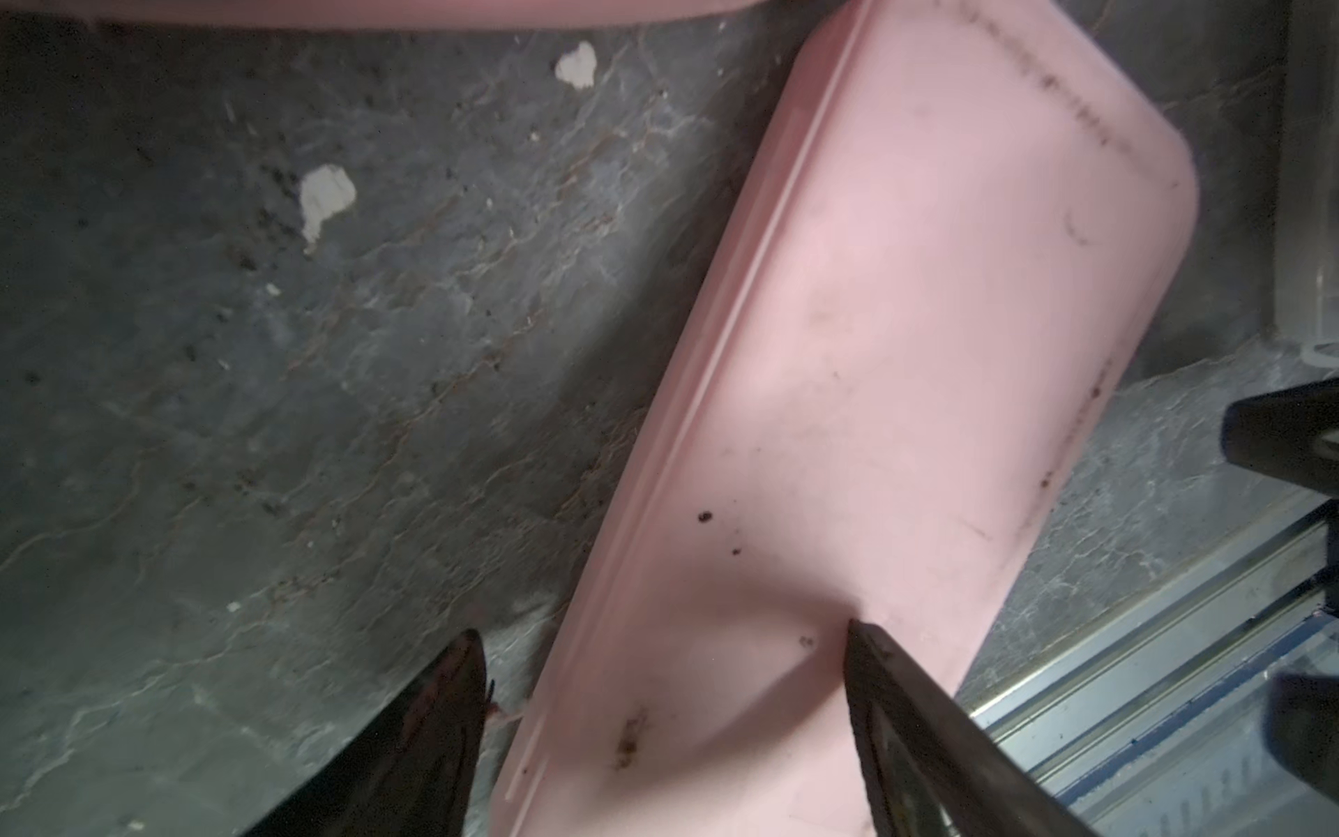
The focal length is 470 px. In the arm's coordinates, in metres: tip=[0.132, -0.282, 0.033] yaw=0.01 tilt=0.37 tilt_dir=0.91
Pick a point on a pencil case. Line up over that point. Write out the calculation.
Pencil case: at (905, 362)
Spot straight below the gripper: (668, 668)
Offset right in the image ≈ 0.040 m
Offset up in the image ≈ 0.059 m
Image right, in the arm's axes = (cos(yaw), sin(yaw)) = (cos(0.01), sin(0.01)) = (1.000, 0.010)
Image up, in the arm's axes = (-sin(yaw), cos(yaw)) = (-0.010, 1.000)
Move = offset right × image right + offset up × image up = 0.040 × (1.000, 0.010) + 0.059 × (-0.010, 1.000) = (0.039, 0.059) m
Goal = tip + move = (0.132, -0.282) + (0.039, 0.059) = (0.171, -0.223) m
Length of the move = √(0.039² + 0.059²) = 0.071 m
Lined up before moving (within 0.02 m)? 0.071 ≥ 0.02, so no
